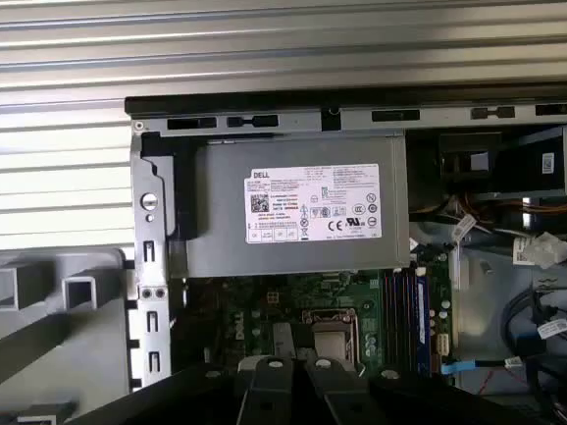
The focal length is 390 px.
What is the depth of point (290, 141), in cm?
22.1
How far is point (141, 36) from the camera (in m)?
0.373
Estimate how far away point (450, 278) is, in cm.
37.4
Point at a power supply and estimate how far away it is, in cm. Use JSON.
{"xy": [222, 244], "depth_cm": 22.3}
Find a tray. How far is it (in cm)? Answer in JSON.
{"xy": [94, 372], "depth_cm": 37.7}
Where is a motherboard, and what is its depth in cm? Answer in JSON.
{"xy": [241, 317], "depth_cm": 36.6}
